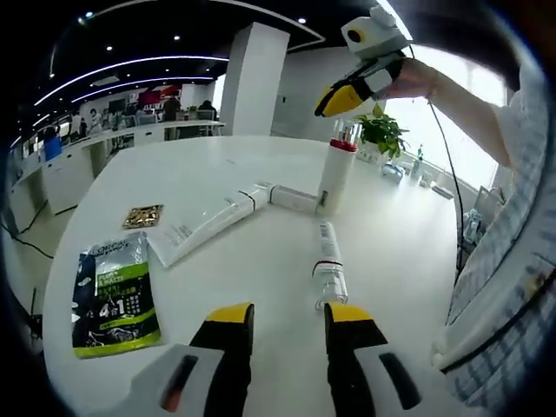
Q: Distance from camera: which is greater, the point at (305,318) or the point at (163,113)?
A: the point at (163,113)
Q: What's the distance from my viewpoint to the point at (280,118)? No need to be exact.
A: 3.2 m
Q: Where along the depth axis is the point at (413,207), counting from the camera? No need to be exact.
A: 0.5 m
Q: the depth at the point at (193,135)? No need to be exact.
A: 2.6 m
